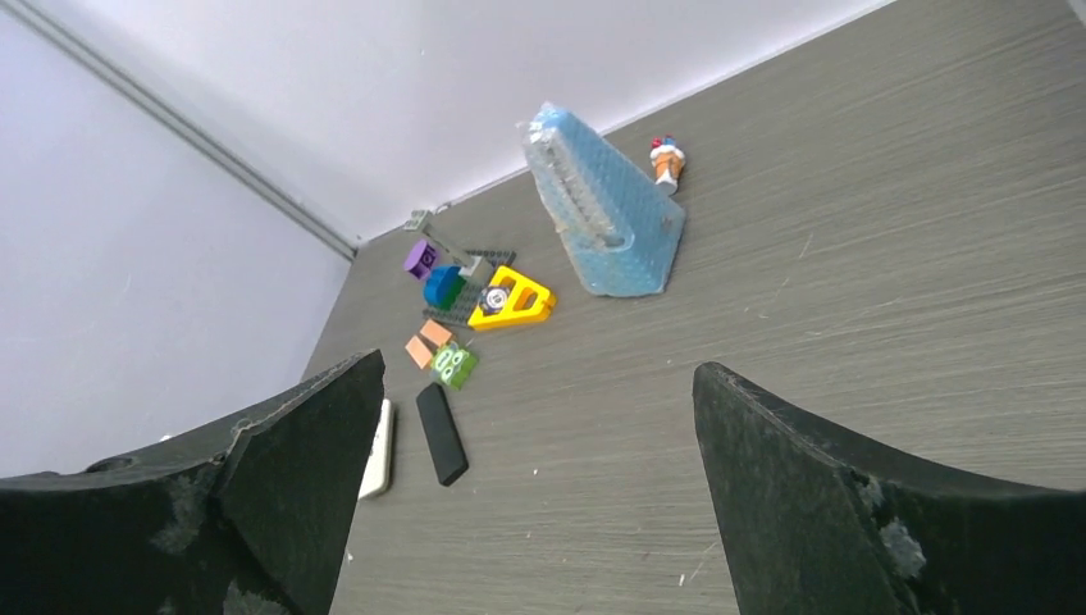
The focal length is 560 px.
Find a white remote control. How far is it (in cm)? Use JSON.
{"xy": [374, 492], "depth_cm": 67.5}
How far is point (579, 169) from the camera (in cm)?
50.7
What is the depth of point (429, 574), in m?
0.57
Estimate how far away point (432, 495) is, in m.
0.63
